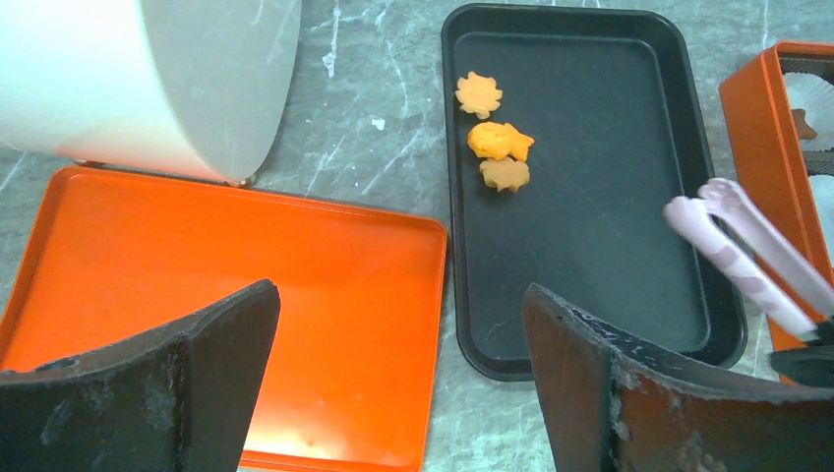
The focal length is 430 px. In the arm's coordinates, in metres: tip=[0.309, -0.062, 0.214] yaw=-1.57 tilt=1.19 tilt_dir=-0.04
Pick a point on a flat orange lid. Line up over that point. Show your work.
Flat orange lid: pixel (196, 266)
Where the gripper would land: (381, 334)
Gap right in the image ≈ -0.150 m
Gap up in the image ≈ 0.050 m
Image right, in the arm's axes = (cos(yaw), sin(yaw)) = (cos(-1.57), sin(-1.57)) = (0.001, -1.000)
Image up, in the arm's axes = (-sin(yaw), cos(yaw)) = (1.000, 0.001)
Move = gap right * image right + gap up * image up = -0.150 * (0.001, -1.000) + 0.050 * (1.000, 0.001) = (0.050, 0.150) m
Target = tip + move = (0.309, -0.062) + (0.050, 0.150) = (0.359, 0.088) m
Distance to move = sqrt(0.050^2 + 0.150^2) = 0.158 m
Lined up to begin with (within 0.02 m)? 0.158 >= 0.02, so no
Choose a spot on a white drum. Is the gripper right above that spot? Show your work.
White drum: pixel (148, 79)
Where the gripper would land: (381, 334)
Gap right in the image ≈ -0.105 m
Gap up in the image ≈ 0.086 m
Image right, in the arm's axes = (cos(yaw), sin(yaw)) = (cos(-1.57), sin(-1.57)) = (0.001, -1.000)
Image up, in the arm's axes = (-sin(yaw), cos(yaw)) = (1.000, 0.001)
Move = gap right * image right + gap up * image up = -0.105 * (0.001, -1.000) + 0.086 * (1.000, 0.001) = (0.086, 0.105) m
Target = tip + move = (0.309, -0.062) + (0.086, 0.105) = (0.395, 0.043) m
Distance to move = sqrt(0.086^2 + 0.105^2) = 0.136 m
Lined up (within 0.02 m)? 0.136 >= 0.02, so no
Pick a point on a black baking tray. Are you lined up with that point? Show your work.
Black baking tray: pixel (590, 256)
Where the gripper would land: (381, 334)
Gap right in the image ≈ 0.181 m
Gap up in the image ≈ 0.070 m
Image right, in the arm's axes = (cos(yaw), sin(yaw)) = (cos(-1.57), sin(-1.57)) = (0.001, -1.000)
Image up, in the arm's axes = (-sin(yaw), cos(yaw)) = (1.000, 0.001)
Move = gap right * image right + gap up * image up = 0.181 * (0.001, -1.000) + 0.070 * (1.000, 0.001) = (0.070, -0.181) m
Target = tip + move = (0.309, -0.062) + (0.070, -0.181) = (0.379, -0.243) m
Distance to move = sqrt(0.070^2 + (-0.181)^2) = 0.194 m
Lined up (within 0.02 m)? 0.194 >= 0.02, so no
